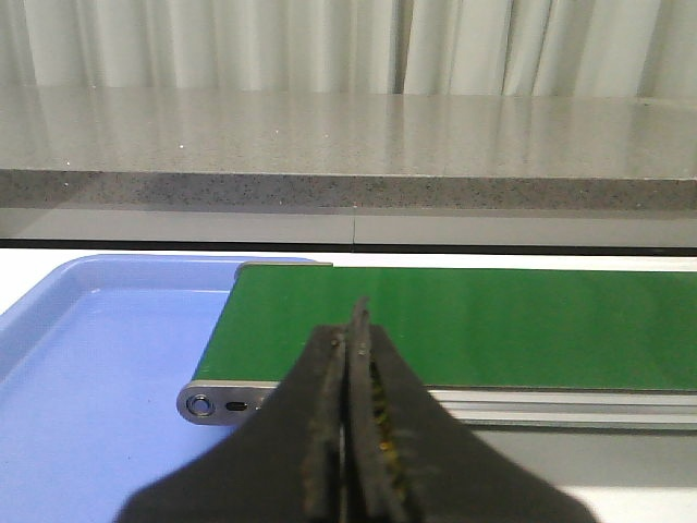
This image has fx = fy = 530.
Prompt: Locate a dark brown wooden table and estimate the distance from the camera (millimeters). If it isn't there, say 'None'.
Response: None

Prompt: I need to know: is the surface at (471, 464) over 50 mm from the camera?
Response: yes

